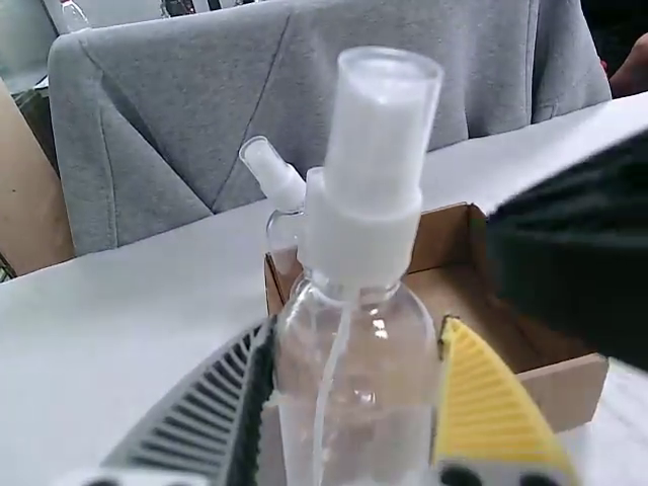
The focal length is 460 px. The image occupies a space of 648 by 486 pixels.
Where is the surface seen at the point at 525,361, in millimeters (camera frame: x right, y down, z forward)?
(144, 84, 330)

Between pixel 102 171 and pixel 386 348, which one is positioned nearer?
pixel 386 348

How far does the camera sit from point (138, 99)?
18.57 inches

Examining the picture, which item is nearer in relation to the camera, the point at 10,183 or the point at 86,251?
the point at 86,251

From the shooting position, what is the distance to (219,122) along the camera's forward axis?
504 mm

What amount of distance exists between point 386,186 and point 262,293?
1.132ft

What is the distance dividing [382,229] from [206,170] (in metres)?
0.474

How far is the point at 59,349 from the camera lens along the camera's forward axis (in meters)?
0.417

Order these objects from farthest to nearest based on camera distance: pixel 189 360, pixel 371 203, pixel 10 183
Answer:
1. pixel 10 183
2. pixel 189 360
3. pixel 371 203

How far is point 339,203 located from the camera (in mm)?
93

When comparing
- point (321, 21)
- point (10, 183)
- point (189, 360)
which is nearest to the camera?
point (189, 360)

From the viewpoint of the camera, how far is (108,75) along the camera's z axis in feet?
1.489

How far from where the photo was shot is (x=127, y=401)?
35.1 centimetres

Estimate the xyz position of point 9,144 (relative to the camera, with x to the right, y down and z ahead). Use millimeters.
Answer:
(-623, -200, 902)

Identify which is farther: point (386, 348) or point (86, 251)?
point (86, 251)

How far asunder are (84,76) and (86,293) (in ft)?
0.719

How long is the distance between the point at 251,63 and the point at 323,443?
438 millimetres

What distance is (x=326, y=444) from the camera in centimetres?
11.8

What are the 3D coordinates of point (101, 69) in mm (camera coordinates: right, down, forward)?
(-220, -173, 450)

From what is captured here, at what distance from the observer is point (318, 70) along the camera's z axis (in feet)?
1.631

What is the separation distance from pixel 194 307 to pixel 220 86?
0.762 feet

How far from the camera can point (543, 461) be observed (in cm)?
7.8

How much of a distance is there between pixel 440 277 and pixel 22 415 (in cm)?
36.6
